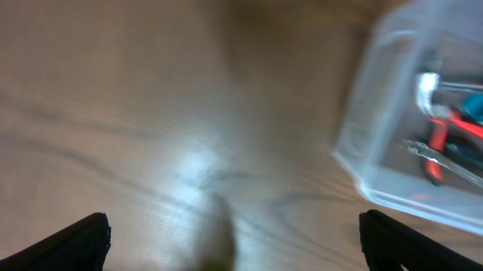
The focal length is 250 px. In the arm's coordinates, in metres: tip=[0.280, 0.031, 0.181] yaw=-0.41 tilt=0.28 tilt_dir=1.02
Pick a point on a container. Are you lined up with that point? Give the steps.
Container: at (433, 25)
Where the gripper would land: (235, 134)
Error right in the image: about 0.214 m
Error up in the image: about 0.123 m
Image right, in the arm's axes = (cos(yaw), sin(yaw)) = (cos(-0.41), sin(-0.41)) = (0.917, -0.399)
Image up, in the arm's axes = (-sin(yaw), cos(yaw)) = (0.399, 0.917)
Move = error right * image right + error up * image up = 0.214 * (0.917, -0.399) + 0.123 * (0.399, 0.917) = (0.245, 0.027) m
New position = tip + move = (0.280, 0.031) + (0.245, 0.027) = (0.525, 0.058) m
Distance to move = sqrt(0.245^2 + 0.027^2) = 0.246 m
Lined up (within 0.02 m)? 0.246 >= 0.02, so no
